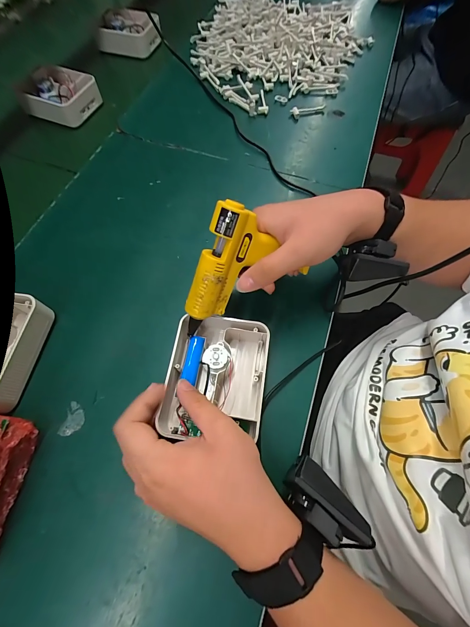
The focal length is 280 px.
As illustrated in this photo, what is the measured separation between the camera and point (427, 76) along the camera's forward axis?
82.6 centimetres

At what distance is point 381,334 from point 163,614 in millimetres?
412

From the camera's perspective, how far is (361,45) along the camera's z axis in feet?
2.022

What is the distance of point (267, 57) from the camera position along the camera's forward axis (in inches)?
22.39

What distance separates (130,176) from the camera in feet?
1.481

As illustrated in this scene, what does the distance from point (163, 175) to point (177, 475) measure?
42.9 cm

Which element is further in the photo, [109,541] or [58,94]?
[58,94]

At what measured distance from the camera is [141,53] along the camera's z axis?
0.616 meters

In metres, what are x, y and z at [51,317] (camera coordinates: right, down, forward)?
(-0.223, 0.005, 0.339)

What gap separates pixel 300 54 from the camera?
1.878 feet

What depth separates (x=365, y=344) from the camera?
0.434 m

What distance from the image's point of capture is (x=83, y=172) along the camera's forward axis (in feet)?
1.498

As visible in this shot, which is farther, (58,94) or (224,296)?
(58,94)

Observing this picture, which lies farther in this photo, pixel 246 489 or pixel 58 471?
pixel 58 471

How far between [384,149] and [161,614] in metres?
1.655

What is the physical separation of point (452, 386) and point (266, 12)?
0.862 metres

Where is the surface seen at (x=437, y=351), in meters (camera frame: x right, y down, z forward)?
(0.210, 0.039, 0.290)

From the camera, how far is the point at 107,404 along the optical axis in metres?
0.310

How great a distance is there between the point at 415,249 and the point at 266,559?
32.7cm

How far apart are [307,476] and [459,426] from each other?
13.4cm

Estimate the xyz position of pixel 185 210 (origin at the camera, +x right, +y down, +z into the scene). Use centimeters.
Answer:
(-7.5, -15.5, 41.9)

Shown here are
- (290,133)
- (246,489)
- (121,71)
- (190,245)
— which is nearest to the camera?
(246,489)

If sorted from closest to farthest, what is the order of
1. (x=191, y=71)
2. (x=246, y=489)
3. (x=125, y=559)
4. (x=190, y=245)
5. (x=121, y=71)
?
(x=246, y=489)
(x=125, y=559)
(x=190, y=245)
(x=191, y=71)
(x=121, y=71)
